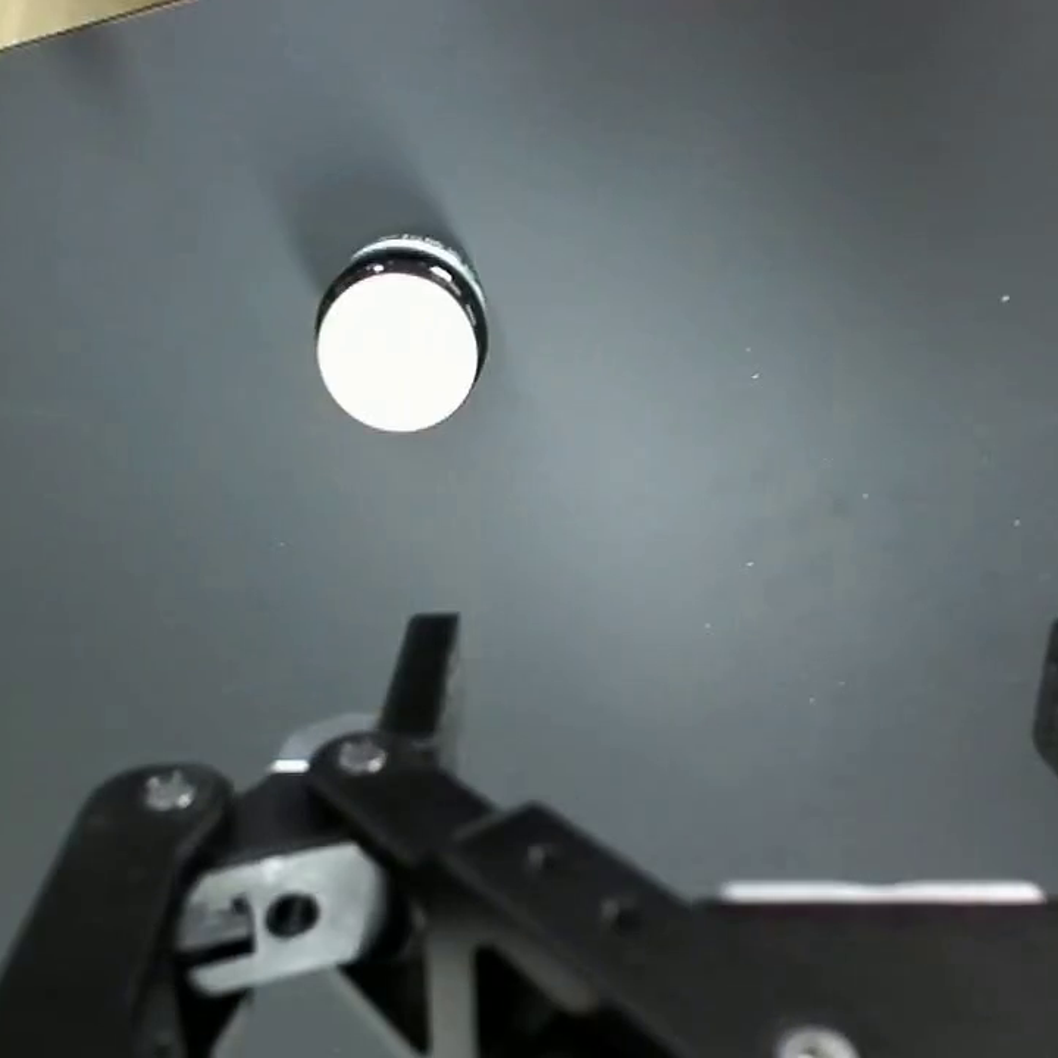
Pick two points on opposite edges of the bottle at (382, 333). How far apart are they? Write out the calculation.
Real size: about 5.9 cm
Edge pixels: (315, 333), (487, 333)
Size in pixels = 487 - 315 = 172 px
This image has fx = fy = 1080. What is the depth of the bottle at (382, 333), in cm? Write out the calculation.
Depth = focal length * real size / size in pixels = 1080 * 5.9 / 172 = 37.0 cm
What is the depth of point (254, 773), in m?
0.558
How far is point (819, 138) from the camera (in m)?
0.471
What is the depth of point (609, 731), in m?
0.568
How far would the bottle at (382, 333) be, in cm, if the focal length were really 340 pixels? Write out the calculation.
Depth = focal length * real size / size in pixels = 340 * 5.9 / 172 = 11.7 cm
